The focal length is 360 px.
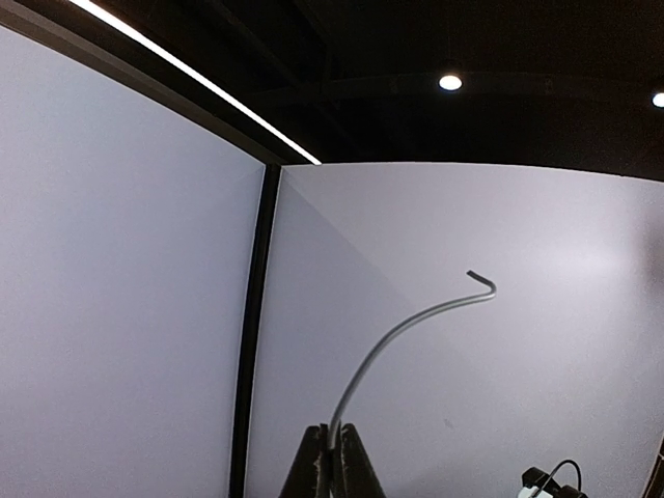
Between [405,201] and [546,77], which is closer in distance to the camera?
[405,201]

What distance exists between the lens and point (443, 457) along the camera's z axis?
2.090 feet

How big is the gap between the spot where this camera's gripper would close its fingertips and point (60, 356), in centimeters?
55.5

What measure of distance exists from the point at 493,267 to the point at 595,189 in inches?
11.12

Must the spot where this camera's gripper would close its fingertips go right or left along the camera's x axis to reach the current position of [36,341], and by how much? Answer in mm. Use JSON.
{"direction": "left", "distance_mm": 433}

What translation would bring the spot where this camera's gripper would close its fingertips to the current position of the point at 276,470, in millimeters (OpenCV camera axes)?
(-123, 517, 707)

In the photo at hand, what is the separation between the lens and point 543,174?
2.076 ft

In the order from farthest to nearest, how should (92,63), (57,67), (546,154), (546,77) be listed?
(546,154)
(92,63)
(546,77)
(57,67)

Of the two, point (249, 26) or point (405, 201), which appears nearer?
point (405, 201)

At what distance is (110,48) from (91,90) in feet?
8.989

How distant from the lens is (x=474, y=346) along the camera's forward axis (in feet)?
2.145

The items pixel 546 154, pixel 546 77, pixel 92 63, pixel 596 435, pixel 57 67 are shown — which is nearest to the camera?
pixel 57 67

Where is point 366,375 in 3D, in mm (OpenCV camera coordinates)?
(95, 271, 740)

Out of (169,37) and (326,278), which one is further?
(169,37)

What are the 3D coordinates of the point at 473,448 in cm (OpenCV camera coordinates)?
(31.1, 41.0, 61.3)

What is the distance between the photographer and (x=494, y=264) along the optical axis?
25.98 inches

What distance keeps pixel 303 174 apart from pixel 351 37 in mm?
2196

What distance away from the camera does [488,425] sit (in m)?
0.611

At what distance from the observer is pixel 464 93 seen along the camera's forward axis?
2378mm

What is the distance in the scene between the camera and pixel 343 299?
791 mm

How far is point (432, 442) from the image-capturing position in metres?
0.654

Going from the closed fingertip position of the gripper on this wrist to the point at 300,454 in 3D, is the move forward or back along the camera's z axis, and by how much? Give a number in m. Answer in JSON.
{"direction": "back", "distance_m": 0.017}

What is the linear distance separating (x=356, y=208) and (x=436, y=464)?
60.1 centimetres

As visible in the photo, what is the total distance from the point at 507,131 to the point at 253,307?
10.534ft

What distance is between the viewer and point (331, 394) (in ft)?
2.526

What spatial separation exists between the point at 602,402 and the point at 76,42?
11.442ft

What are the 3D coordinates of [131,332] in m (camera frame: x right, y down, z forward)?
(-0.348, 0.149, 0.571)
